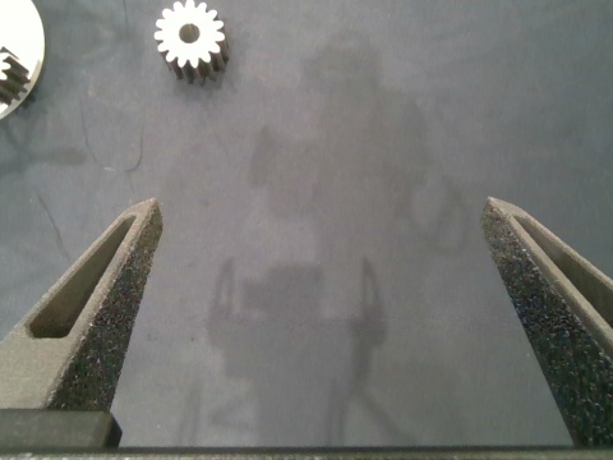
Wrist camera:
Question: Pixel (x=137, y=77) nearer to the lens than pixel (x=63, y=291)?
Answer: No

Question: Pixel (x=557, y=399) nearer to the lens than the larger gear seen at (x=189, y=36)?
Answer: Yes

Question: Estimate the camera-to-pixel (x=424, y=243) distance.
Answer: 32.6 centimeters

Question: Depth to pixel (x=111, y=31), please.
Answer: 31.7 centimeters

